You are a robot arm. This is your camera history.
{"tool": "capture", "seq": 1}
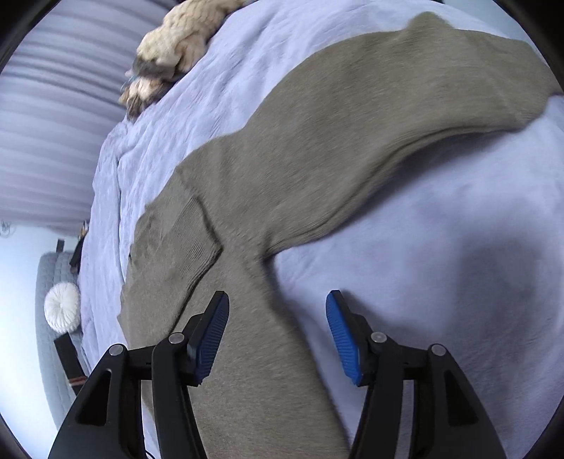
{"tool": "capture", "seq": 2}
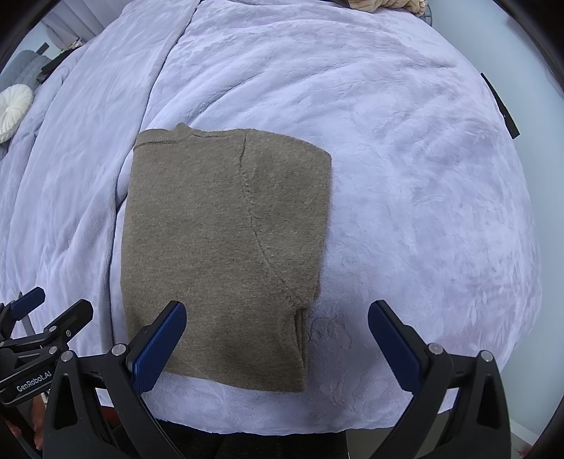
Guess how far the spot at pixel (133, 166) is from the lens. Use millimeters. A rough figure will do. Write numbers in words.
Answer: two hundred sixteen millimetres
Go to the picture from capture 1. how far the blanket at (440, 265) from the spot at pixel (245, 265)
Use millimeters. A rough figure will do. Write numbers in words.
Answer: one hundred thirty-four millimetres
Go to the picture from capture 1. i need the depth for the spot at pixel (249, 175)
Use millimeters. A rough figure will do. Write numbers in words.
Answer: one hundred seventy-six millimetres
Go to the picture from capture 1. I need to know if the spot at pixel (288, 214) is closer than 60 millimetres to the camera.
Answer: nope
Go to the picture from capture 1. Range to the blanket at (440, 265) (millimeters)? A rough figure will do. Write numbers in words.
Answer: eighty-five millimetres
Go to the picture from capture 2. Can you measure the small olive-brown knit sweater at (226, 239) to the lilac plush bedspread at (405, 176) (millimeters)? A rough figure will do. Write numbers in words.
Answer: two hundred six millimetres
